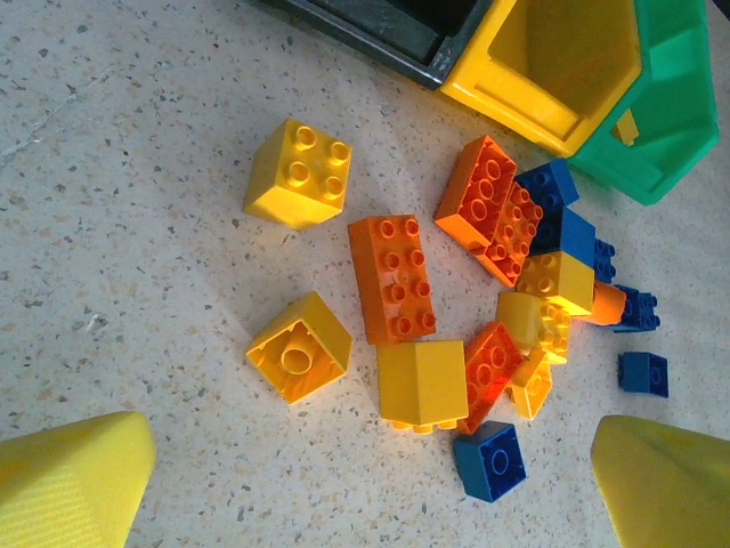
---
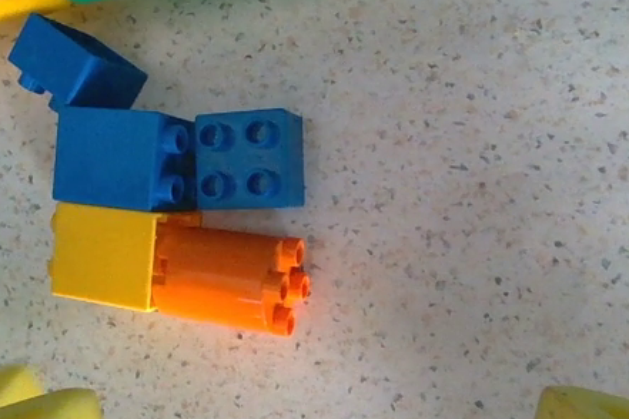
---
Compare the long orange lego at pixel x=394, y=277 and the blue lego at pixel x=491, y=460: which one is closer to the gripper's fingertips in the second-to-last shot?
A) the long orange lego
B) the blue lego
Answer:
A
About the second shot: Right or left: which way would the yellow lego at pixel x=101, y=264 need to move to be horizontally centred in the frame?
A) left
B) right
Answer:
B
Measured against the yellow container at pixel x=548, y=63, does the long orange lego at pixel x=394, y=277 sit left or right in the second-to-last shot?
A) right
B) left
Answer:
B
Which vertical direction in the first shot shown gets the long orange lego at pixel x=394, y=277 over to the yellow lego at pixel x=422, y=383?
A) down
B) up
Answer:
A
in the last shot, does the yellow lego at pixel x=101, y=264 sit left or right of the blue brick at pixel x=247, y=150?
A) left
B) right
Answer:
A
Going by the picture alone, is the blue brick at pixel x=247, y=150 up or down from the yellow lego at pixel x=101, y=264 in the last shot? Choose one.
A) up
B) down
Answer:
A
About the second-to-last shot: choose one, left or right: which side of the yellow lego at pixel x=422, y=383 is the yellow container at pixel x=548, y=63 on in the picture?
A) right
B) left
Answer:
A
